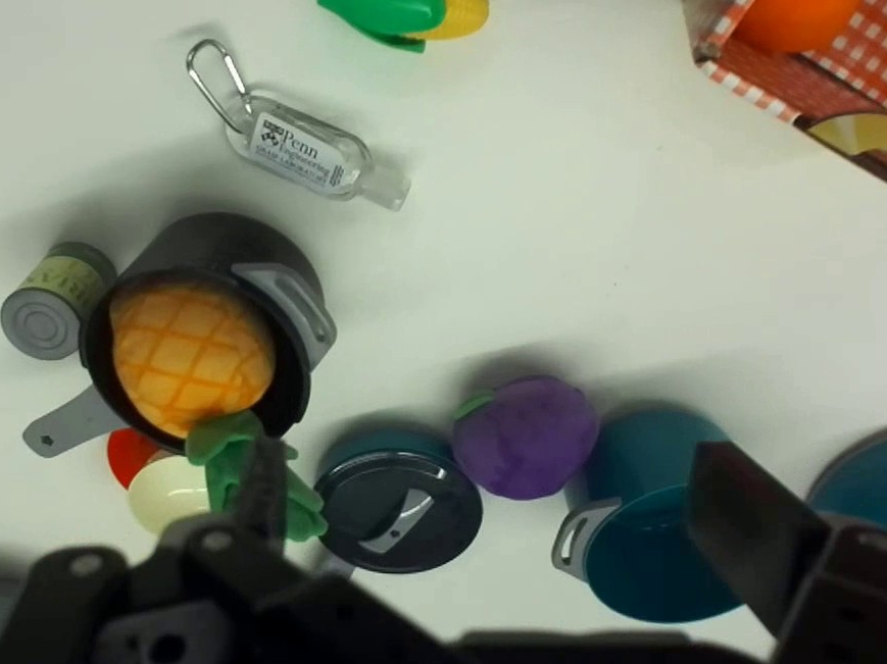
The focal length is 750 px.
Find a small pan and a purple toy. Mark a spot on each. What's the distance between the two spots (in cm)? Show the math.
Small pan: at (220, 248), depth ≈ 36.4 cm
Purple toy: at (529, 424), depth ≈ 42.1 cm
Difference across the image ≈ 18.7 cm
Depth difference = 42.1 − 36.4 = 5.7 cm
Straight-line distance = √(difference across the image² + depth difference²) = √(18.7² + 5.7²) = 19.5 cm
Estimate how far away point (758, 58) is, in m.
0.31
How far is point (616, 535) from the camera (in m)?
0.50
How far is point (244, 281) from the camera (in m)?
0.34
